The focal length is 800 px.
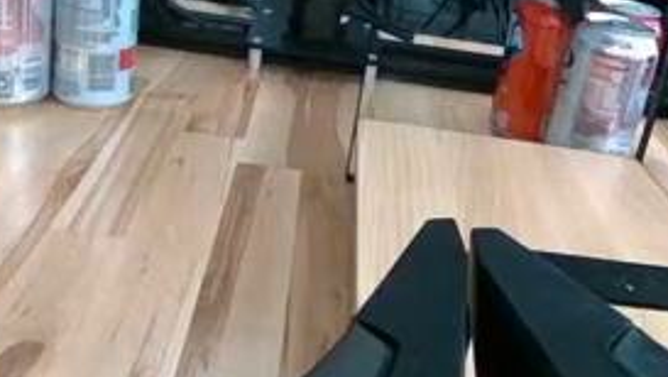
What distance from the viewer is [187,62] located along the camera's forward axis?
726 mm

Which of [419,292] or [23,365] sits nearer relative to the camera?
[419,292]

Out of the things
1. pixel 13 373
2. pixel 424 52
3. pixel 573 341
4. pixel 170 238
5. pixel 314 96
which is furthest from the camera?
pixel 424 52

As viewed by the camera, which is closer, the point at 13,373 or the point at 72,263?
the point at 13,373

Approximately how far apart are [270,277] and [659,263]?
21.0 cm

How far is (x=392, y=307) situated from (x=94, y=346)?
31.8 cm

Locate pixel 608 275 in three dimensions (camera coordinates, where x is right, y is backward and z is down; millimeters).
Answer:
(141, -401, 44)

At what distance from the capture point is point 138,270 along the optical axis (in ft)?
1.402

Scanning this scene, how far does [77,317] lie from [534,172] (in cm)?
28.1

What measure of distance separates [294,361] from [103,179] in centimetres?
19.9

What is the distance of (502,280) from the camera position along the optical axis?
85mm

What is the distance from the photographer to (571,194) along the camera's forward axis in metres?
0.476

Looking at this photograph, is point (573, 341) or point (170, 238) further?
point (170, 238)

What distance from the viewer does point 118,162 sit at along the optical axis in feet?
1.742

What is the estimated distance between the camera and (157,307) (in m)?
0.402

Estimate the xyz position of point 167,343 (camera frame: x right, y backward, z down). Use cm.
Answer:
(-7.5, -37.9, 7.0)

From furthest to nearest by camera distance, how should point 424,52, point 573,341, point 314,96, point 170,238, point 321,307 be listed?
point 424,52 → point 314,96 → point 170,238 → point 321,307 → point 573,341

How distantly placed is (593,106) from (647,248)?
6.56 inches

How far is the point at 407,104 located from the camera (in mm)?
705

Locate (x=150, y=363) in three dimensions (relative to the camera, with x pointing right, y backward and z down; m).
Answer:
(-0.079, -0.366, 0.076)

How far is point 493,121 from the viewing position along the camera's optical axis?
2.144 ft

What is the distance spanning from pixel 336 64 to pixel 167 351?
0.427 m

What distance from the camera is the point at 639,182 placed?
517mm
